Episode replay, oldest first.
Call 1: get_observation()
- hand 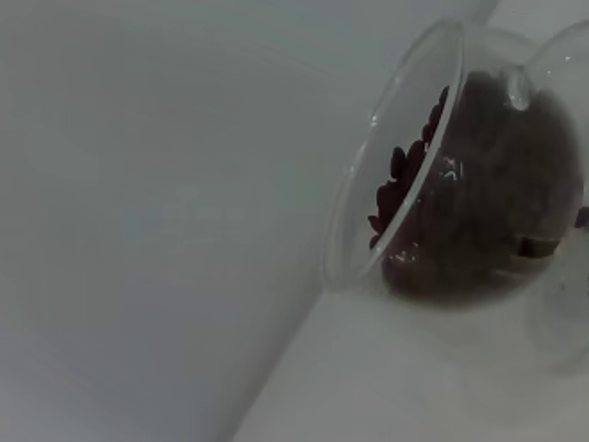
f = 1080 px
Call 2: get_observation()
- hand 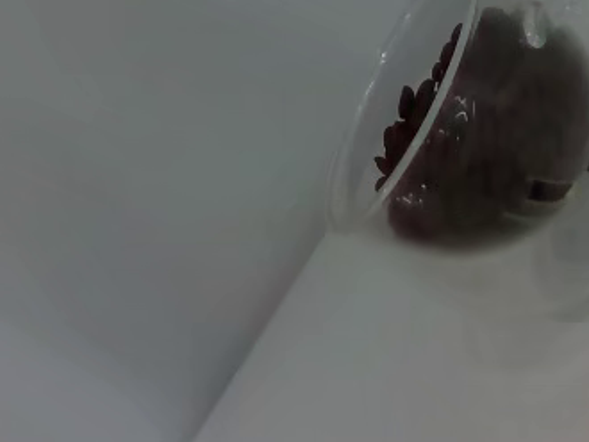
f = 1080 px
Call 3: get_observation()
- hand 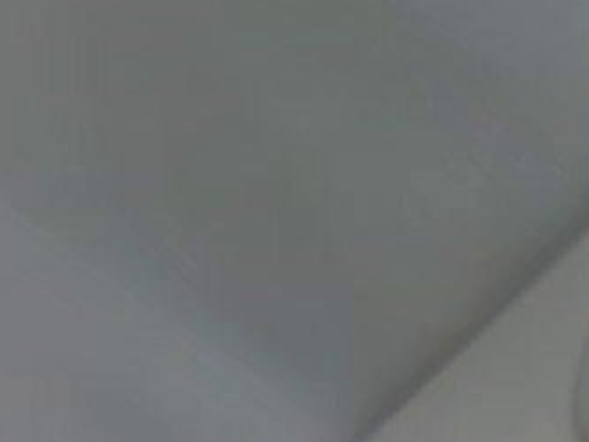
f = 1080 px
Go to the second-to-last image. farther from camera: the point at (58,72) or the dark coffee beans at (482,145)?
the point at (58,72)
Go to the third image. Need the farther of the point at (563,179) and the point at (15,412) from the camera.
the point at (15,412)
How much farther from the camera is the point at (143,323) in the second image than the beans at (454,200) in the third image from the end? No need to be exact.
432 mm
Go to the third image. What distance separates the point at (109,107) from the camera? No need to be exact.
634 mm
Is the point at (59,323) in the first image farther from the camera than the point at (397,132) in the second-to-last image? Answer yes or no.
yes
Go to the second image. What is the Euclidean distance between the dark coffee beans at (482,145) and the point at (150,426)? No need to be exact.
533 mm
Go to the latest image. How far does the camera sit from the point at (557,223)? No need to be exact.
607 mm
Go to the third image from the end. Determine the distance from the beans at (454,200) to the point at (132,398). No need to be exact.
482 mm
